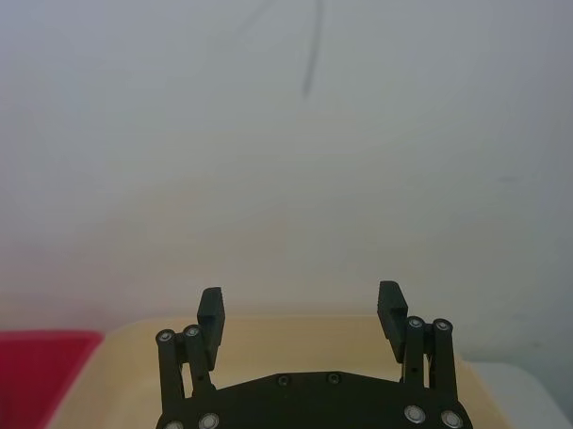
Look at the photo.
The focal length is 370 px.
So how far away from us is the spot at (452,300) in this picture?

~0.446m

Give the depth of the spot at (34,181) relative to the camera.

~0.397m

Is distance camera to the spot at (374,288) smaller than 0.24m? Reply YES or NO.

NO

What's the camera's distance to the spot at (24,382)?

~0.383m

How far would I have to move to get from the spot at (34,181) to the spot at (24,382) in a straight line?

~0.212m

